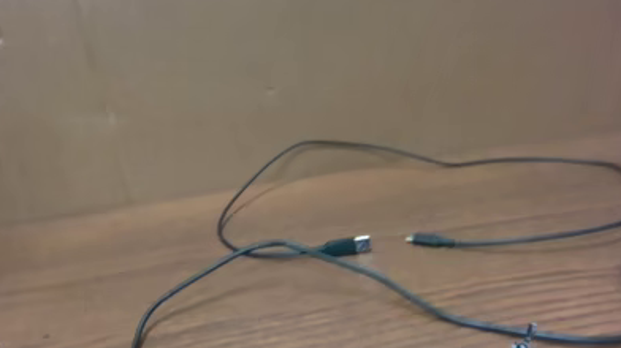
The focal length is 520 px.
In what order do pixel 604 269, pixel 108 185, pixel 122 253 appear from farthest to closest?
pixel 108 185, pixel 122 253, pixel 604 269

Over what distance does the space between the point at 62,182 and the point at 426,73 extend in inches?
17.96

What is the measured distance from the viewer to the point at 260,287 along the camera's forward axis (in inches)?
17.17

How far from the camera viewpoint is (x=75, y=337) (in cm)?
39.8

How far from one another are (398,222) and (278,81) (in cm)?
21.2

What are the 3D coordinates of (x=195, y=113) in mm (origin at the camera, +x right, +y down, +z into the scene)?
(-136, -72, 596)

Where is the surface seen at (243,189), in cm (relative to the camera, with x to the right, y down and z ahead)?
(-8.0, 1.8, 59.4)

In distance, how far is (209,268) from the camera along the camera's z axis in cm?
46.1

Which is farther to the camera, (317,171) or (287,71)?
(317,171)

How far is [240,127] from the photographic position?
607mm

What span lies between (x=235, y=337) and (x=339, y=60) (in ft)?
1.11

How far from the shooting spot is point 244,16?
56.2 cm

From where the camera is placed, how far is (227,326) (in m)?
0.39

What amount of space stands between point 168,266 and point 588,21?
20.58 inches

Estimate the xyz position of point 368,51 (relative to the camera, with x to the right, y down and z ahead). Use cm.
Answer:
(6.2, -13.7, 59.0)

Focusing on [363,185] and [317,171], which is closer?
[363,185]

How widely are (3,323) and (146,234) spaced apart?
6.57 inches

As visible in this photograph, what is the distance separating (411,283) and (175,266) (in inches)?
8.62

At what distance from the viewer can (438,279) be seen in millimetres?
419

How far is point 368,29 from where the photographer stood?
0.58 metres

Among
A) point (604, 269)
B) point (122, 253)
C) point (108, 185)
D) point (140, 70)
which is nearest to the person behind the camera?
point (604, 269)

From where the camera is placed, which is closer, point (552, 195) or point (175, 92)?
point (552, 195)

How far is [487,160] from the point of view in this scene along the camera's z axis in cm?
61.3
